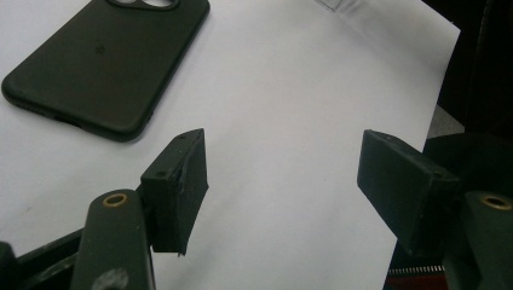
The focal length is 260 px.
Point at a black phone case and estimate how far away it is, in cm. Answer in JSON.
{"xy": [90, 81], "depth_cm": 16.0}
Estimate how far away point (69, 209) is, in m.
0.133
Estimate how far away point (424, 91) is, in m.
0.309
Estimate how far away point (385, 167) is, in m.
0.089
